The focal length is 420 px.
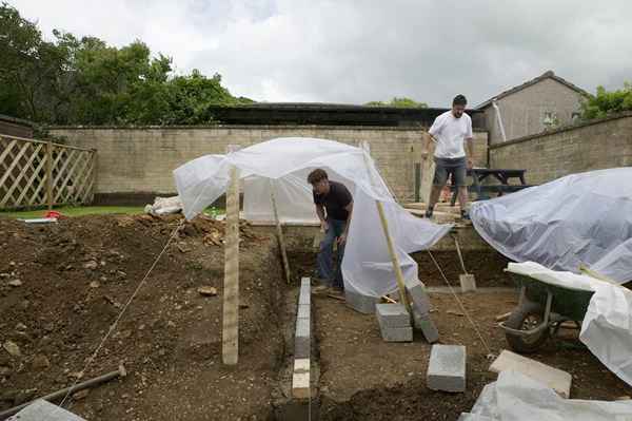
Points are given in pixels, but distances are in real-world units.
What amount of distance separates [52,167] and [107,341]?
29.5 ft

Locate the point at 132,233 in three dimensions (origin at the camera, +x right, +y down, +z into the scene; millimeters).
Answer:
(-2001, 252, 4551)

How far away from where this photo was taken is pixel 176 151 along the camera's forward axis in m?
12.1

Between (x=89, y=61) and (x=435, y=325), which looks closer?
(x=435, y=325)

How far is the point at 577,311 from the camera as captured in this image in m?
2.86

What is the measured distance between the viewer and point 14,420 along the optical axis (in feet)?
7.02

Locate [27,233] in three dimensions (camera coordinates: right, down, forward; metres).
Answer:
(-2.87, 0.23, 4.16)

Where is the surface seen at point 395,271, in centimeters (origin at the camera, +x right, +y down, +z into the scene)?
(76, 58, 398)

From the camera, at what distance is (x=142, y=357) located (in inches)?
119

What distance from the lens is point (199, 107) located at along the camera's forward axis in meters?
14.5

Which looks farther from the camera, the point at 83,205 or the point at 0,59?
the point at 0,59

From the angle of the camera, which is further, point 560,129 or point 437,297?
point 560,129

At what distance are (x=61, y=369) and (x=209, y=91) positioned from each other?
1531 cm

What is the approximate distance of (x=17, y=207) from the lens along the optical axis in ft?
30.2

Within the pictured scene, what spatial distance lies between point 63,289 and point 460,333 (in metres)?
3.50

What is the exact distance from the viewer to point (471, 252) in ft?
19.8

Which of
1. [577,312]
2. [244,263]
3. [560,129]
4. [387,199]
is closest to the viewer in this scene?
[577,312]

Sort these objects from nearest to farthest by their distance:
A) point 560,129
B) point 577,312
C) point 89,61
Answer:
point 577,312
point 560,129
point 89,61

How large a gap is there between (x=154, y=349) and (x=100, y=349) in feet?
1.25

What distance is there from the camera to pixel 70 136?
12.2m

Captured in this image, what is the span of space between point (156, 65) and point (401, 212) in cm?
1548

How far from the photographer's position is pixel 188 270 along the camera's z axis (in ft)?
13.8

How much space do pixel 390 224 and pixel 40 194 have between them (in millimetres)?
9699
